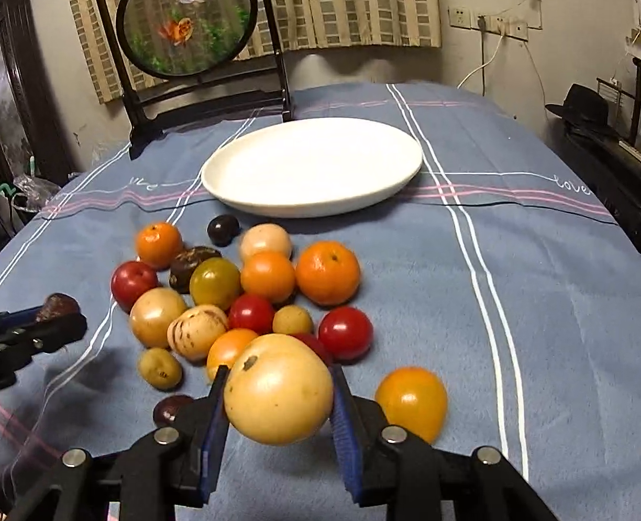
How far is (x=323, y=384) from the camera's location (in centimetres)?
9.5

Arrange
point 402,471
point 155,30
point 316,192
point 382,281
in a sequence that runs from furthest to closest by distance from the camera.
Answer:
point 155,30, point 316,192, point 382,281, point 402,471

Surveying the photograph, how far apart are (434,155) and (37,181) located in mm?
1488

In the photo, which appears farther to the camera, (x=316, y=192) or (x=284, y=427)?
(x=316, y=192)

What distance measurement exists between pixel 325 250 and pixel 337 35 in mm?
1078

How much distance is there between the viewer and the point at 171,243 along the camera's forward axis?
275mm

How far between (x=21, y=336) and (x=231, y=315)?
5.21 inches

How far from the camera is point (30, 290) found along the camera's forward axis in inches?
11.07

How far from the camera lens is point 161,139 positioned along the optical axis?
1.991 ft

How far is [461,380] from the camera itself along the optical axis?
170 millimetres

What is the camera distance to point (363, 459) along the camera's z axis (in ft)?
0.218

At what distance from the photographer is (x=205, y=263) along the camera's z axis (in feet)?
0.744

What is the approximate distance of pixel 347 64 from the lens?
1088 mm

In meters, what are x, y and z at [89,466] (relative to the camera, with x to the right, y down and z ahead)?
(-0.054, 0.048, 0.050)

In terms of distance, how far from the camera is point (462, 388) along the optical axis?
166mm

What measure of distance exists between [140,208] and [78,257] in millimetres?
106

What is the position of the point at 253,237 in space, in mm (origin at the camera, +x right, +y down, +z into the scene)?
(-54, -18, 255)

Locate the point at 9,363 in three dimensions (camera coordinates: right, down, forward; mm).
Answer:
(-150, 46, 95)

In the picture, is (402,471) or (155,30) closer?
(402,471)

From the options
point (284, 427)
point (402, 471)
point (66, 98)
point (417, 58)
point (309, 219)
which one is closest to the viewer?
point (402, 471)

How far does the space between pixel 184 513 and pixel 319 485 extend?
0.074m

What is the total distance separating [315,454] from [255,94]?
2.129ft

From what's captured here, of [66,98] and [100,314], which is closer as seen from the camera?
[100,314]
